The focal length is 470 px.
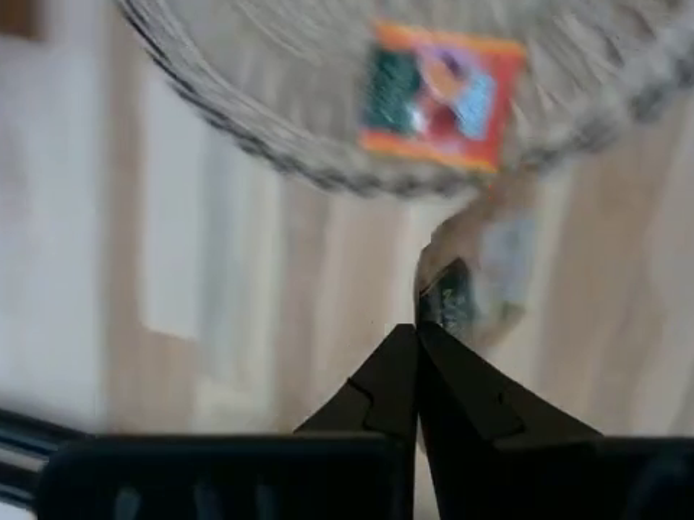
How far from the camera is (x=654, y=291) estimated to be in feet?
0.811

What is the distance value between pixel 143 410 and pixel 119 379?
1.18 inches

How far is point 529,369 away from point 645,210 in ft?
0.365

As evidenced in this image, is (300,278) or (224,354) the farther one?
(224,354)

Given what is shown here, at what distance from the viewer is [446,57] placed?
24.4 centimetres

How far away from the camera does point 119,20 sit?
0.955 feet

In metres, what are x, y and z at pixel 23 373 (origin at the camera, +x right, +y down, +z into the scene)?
(-0.254, 0.090, 0.381)

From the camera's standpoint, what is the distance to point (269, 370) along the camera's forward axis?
0.322 m

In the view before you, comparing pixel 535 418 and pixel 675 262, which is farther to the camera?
pixel 675 262

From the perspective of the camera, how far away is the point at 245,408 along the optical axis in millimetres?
335

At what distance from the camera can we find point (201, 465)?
0.036 m

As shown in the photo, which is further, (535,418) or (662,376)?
(662,376)

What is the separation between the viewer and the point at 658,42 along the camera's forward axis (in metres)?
0.218

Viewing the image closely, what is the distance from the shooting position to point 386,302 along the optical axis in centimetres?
28.9

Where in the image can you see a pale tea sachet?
(472, 286)

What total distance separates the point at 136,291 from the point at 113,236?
0.041m

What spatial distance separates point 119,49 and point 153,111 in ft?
0.138

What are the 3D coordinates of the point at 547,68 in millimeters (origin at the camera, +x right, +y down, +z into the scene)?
(103, -98, 234)
